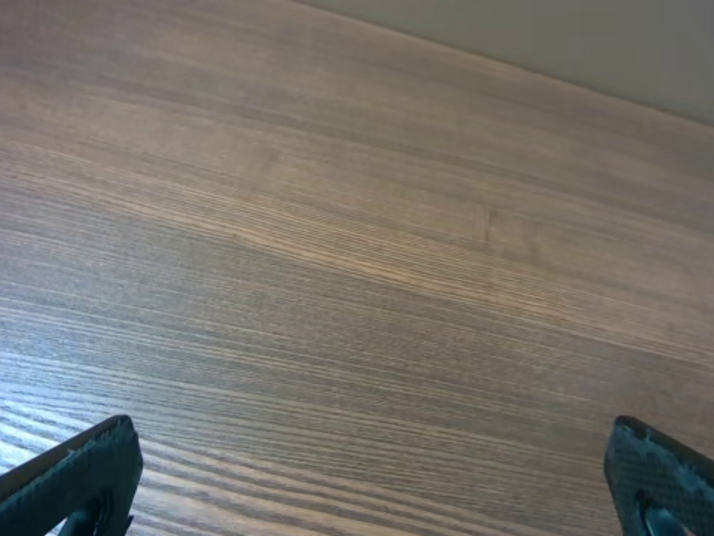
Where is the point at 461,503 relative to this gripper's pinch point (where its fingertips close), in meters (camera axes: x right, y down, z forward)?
(0.045, 0.074, 0.122)

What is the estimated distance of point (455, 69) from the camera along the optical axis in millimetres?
520

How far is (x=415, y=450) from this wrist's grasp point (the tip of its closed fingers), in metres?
0.148

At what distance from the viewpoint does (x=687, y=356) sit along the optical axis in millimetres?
305

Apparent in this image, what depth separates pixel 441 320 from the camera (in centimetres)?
28.5

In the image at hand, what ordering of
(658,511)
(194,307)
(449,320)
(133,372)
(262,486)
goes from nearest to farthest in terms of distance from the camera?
(658,511), (262,486), (133,372), (194,307), (449,320)

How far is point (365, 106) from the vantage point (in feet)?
1.412

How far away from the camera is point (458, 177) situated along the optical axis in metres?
0.386

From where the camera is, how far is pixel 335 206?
335 mm

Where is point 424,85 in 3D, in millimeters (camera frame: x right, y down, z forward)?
(68, -182, 479)

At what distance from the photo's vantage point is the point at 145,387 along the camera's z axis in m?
0.226

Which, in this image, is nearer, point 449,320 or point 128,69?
point 449,320

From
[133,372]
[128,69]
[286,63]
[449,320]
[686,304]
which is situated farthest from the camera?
[286,63]

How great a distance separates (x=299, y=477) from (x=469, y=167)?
0.282 meters

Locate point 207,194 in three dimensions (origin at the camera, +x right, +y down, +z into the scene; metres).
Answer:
(-0.097, -0.048, 0.318)

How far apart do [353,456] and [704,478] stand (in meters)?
0.175

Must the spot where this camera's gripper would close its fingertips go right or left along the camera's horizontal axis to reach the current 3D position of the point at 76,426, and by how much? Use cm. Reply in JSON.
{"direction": "left", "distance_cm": 12.2}

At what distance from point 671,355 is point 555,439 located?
120 millimetres

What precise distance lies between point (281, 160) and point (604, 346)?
0.254 m

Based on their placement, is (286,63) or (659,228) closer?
(659,228)

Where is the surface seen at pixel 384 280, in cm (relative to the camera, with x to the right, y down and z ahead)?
(1.7, 0.8, 29.8)

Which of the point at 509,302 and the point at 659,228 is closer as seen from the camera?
the point at 509,302

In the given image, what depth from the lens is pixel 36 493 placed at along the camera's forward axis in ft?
0.226

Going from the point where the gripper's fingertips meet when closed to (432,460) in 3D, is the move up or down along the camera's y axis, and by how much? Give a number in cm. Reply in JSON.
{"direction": "down", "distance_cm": 5.8}

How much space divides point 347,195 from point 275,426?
0.175 meters

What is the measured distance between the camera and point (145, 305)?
10.01 inches

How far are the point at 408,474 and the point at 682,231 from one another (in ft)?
1.106
